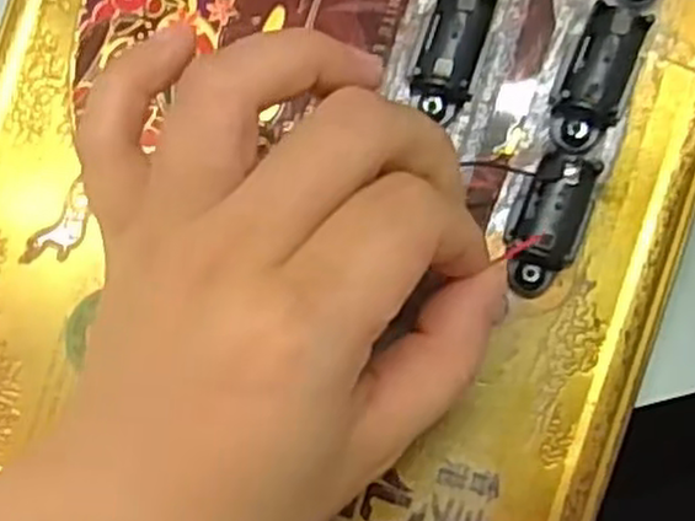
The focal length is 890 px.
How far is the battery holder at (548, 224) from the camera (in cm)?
22.0
